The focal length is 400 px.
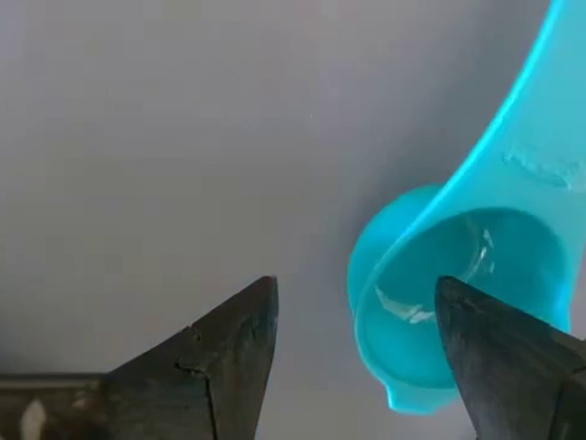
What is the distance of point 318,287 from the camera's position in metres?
0.139

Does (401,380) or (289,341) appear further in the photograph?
(289,341)

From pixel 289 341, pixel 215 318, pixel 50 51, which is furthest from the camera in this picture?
pixel 289 341

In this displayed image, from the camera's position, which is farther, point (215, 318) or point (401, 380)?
point (401, 380)

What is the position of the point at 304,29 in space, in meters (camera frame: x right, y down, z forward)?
(0.003, -0.049, 0.102)

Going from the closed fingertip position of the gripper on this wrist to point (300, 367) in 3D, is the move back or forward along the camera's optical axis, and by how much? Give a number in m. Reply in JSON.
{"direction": "forward", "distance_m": 0.047}

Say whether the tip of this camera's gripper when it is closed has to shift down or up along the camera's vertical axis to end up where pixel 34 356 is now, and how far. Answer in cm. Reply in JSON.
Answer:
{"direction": "down", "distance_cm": 2.6}

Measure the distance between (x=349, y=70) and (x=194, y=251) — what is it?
7.2 cm

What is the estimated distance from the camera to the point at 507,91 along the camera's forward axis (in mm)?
116

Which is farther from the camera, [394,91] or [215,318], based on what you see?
[394,91]

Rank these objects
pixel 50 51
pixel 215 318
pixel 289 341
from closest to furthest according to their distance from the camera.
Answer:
1. pixel 215 318
2. pixel 50 51
3. pixel 289 341

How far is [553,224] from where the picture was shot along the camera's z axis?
3.65 inches

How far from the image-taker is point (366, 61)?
0.352 feet

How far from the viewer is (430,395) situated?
0.110m

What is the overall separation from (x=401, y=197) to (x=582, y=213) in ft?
0.164

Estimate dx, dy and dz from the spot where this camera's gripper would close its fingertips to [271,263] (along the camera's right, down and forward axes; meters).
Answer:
(-0.025, -0.006, 0.024)

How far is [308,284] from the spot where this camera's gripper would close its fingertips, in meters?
0.032

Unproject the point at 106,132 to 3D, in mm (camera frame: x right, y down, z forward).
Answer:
(-50, -23, 110)

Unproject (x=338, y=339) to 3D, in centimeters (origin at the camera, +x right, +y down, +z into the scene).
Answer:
(1.8, 4.6, 15.1)

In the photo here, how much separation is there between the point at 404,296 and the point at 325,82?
0.069m

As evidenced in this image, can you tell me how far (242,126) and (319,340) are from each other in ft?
0.278

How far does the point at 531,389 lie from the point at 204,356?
0.054 m

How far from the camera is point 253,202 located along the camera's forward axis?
12.2 centimetres

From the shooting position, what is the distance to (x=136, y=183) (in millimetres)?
117

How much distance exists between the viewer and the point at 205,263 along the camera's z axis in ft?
0.428

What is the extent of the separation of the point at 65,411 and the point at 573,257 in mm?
111

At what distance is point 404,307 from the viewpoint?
125 millimetres
